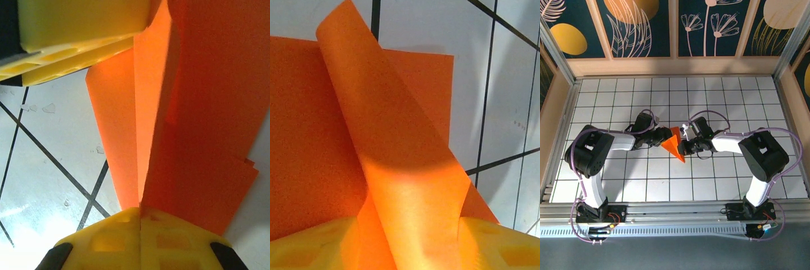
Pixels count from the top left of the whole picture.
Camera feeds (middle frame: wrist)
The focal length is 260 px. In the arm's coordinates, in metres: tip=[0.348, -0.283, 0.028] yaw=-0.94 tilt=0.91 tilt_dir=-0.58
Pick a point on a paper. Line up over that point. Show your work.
Paper: pixel (278, 138)
Going straight down, the gripper lands at: (407, 228)
Gap right in the image: about -0.034 m
Gap up in the image: about 0.036 m
Image right, in the arm's axes = (cos(yaw), sin(yaw)) = (cos(-0.94), sin(-0.94)) = (0.590, -0.808)
Image up, in the arm's axes = (-sin(yaw), cos(yaw)) = (0.808, 0.590)
Move = gap right * image right + gap up * image up = -0.034 * (0.590, -0.808) + 0.036 * (0.808, 0.590) = (0.009, 0.049) m
Target = tip + move = (0.348, -0.283) + (0.009, 0.049) = (0.357, -0.234) m
Length of the move = sqrt(0.009^2 + 0.049^2) = 0.050 m
Lined up before moving (within 0.02 m)? 0.050 >= 0.02, so no
